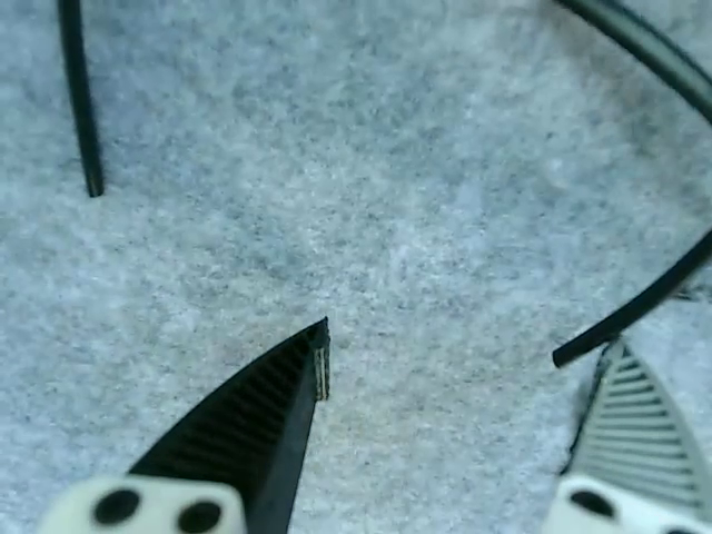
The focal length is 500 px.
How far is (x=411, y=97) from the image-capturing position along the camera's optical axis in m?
0.10

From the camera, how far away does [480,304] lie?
0.426ft

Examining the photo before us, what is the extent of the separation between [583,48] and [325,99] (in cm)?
5.0

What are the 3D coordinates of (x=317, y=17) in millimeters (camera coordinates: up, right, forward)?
(47, -7, 95)

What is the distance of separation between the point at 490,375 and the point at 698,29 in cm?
9.4

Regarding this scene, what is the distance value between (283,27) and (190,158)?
0.04 meters

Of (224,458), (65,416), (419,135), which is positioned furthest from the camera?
(65,416)

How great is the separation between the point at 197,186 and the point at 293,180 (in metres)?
0.02

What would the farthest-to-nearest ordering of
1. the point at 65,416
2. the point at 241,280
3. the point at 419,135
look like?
the point at 65,416
the point at 241,280
the point at 419,135

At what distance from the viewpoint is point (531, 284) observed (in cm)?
12.6

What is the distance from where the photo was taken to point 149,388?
151mm

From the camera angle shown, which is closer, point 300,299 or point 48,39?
point 48,39

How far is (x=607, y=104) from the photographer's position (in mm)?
101

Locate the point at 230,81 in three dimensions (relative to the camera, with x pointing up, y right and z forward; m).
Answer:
(0.037, -0.025, 0.102)

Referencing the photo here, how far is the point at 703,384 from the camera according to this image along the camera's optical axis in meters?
0.14

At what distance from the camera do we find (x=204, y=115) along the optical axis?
0.10 meters

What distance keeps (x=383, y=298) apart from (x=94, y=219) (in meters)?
0.07

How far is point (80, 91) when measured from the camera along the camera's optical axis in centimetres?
10.2

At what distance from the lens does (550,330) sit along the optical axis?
0.440 feet

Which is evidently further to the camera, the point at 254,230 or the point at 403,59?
the point at 254,230

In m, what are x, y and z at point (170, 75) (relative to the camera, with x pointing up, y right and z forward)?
(0.039, -0.037, 0.101)

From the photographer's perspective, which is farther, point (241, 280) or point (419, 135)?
point (241, 280)
